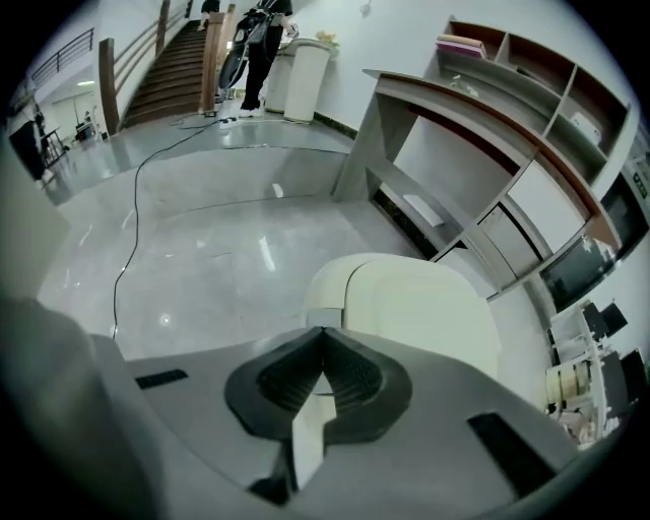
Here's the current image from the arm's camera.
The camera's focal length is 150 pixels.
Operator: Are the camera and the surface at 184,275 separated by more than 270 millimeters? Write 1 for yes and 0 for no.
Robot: 1
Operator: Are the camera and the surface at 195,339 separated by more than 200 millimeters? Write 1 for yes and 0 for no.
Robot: 1
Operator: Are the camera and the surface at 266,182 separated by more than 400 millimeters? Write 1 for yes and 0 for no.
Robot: 1
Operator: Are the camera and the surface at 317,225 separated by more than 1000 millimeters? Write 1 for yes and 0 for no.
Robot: 0
